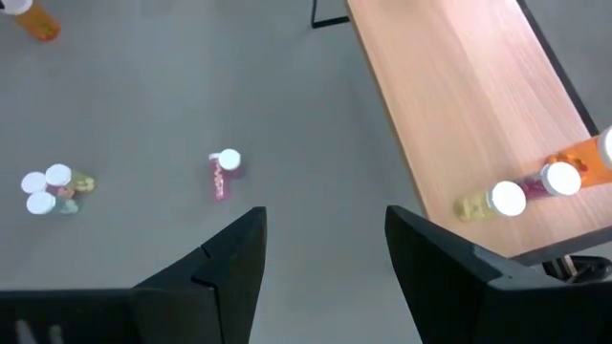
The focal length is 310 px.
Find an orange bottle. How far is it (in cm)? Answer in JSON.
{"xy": [587, 154], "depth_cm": 26.0}
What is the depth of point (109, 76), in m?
0.475
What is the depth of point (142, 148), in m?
0.446
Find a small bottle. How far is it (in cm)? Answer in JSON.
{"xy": [500, 201], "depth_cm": 23.1}
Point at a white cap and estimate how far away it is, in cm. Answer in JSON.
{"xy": [561, 181], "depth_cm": 23.8}
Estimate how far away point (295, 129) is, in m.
0.465
